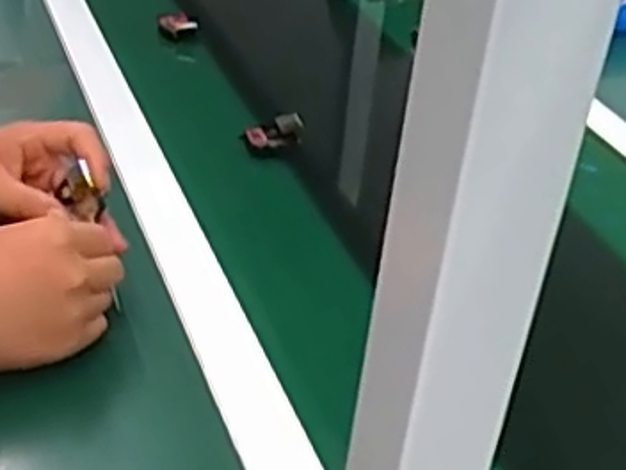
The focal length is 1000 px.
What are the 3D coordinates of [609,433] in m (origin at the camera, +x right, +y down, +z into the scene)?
(0.206, 0.138, 0.694)

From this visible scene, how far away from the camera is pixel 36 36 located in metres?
1.19

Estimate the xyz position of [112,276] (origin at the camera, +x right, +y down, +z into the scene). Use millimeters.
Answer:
(-120, 25, 602)

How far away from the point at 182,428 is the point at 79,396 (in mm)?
71

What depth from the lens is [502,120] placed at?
28.5cm

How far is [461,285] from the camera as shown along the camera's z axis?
324 millimetres

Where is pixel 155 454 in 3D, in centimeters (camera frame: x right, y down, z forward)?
(-8.6, 12.1, 54.8)

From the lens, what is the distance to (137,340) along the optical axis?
63.2cm

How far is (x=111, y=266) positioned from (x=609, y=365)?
343mm

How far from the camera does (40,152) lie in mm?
645

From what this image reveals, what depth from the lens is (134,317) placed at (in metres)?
0.64

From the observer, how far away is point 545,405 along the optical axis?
2.326 ft

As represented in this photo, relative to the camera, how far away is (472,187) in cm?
29.9

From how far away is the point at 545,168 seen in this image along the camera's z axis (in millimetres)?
302
